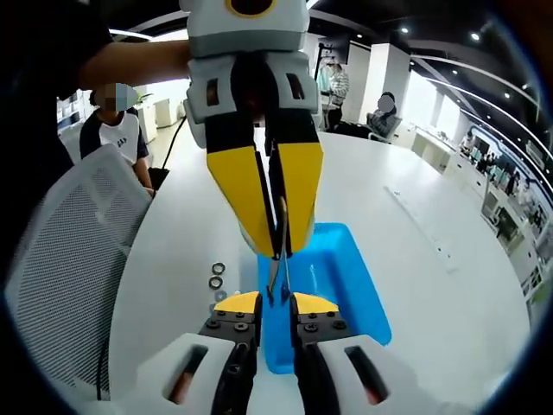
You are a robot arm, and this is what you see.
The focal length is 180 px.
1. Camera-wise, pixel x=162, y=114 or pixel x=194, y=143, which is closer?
pixel x=194, y=143
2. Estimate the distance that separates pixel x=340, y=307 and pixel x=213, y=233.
~212 millimeters
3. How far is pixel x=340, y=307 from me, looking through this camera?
~195 millimeters
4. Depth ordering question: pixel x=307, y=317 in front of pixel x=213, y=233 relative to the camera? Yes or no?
yes
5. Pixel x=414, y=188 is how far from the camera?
~473 millimeters
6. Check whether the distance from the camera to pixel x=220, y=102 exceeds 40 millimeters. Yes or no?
yes
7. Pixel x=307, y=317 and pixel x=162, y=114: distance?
~4365 millimeters
